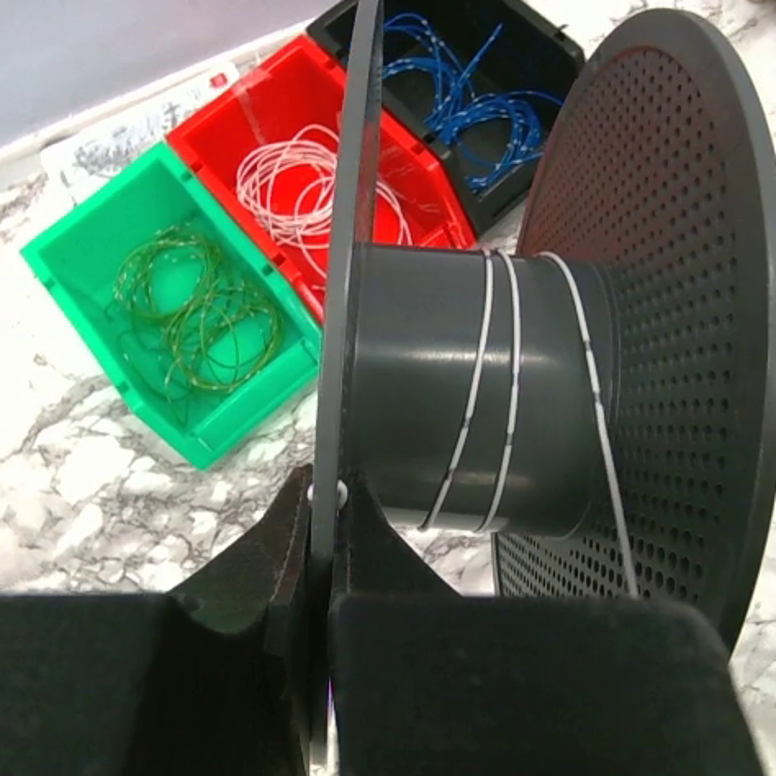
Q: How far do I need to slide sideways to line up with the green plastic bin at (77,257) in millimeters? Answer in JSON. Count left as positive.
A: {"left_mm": 188}
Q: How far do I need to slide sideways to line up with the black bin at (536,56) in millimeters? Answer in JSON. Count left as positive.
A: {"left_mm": -127}
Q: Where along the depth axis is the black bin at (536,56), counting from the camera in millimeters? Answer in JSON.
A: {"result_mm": 434}
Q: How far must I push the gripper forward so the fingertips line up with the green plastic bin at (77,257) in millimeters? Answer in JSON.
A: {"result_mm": 276}
